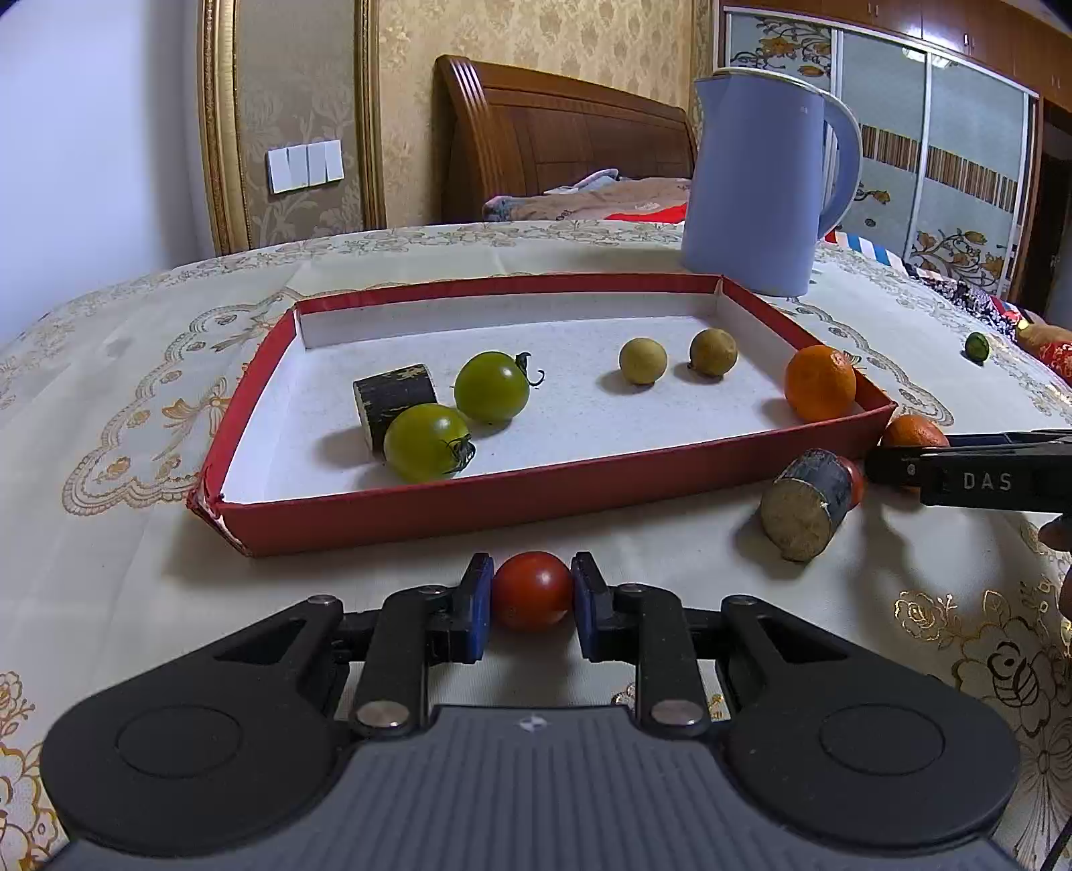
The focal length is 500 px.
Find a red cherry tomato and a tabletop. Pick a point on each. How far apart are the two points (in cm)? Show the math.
Red cherry tomato: pixel (533, 591), depth: about 13.2 cm
Tabletop: pixel (135, 570), depth: about 15.7 cm
Gap in the image plane: about 16.7 cm
Depth gap = 15.7 - 13.2 = 2.5 cm
Total distance = sqrt(gap in the image plane^2 + depth gap^2) = sqrt(16.7^2 + 2.5^2) = 16.9 cm
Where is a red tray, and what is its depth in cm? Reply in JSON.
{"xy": [557, 496], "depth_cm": 18.4}
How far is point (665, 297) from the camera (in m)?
0.358
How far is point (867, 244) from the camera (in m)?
1.724
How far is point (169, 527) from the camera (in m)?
0.178
